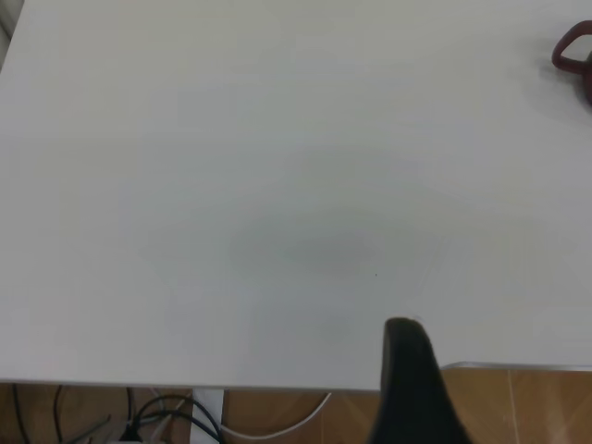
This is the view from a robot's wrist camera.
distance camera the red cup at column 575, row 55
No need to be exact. 0.60 m.
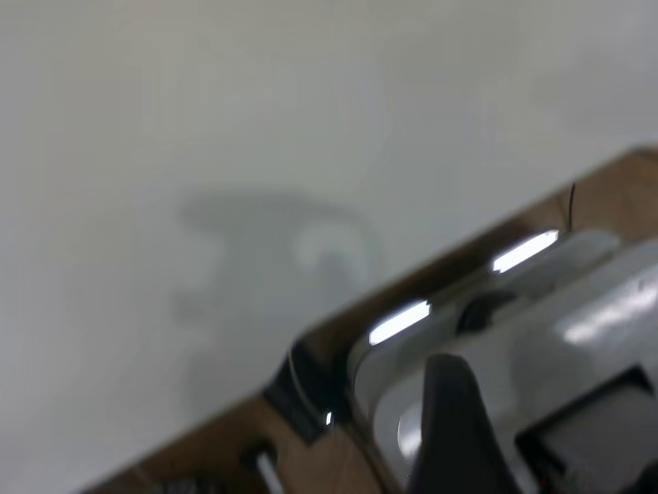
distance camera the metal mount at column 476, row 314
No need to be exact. 1.03 m.
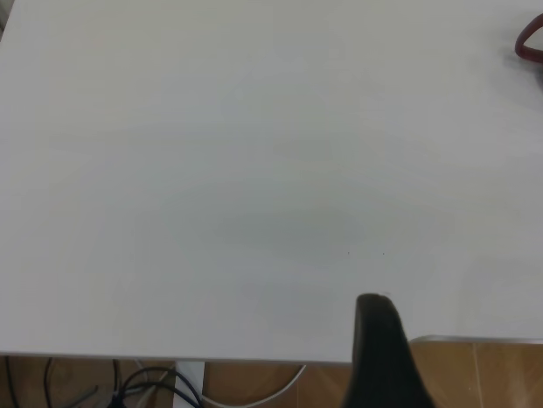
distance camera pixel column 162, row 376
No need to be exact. 1.38 m.
